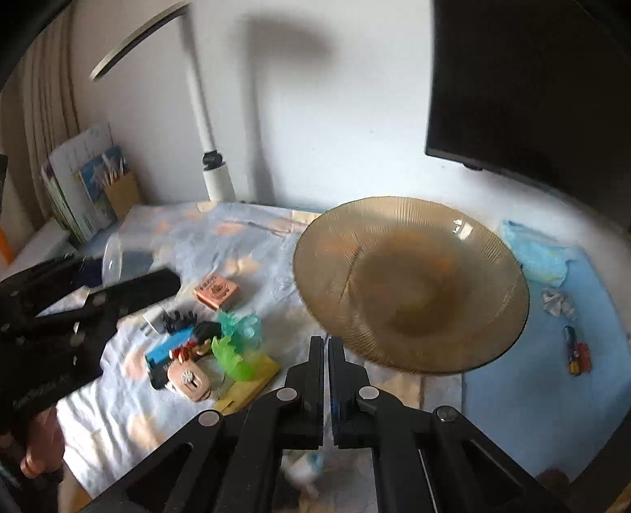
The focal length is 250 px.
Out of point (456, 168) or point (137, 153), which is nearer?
point (456, 168)

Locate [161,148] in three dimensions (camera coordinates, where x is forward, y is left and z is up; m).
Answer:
(0.474, 0.365, 0.266)

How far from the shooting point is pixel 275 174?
1.472 ft

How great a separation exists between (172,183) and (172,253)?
0.871ft

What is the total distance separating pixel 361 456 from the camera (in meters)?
0.16

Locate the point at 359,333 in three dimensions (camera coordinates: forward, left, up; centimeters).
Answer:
(24.5, -4.5, -7.9)

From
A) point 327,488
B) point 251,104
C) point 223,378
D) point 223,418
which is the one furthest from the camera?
point 251,104

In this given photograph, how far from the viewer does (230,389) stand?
20.3cm

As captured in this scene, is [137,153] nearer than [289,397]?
No

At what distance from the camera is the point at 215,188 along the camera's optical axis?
15.79 inches

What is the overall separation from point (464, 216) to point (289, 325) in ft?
0.90

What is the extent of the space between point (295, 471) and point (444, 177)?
42.6 centimetres

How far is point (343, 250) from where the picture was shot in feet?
1.09

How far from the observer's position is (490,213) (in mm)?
345

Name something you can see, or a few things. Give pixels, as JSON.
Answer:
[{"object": "patterned cloth", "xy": [116, 418]}]

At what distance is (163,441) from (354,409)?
23.3 cm

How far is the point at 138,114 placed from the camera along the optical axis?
1.394ft

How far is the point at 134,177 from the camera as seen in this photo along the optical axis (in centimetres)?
53.7
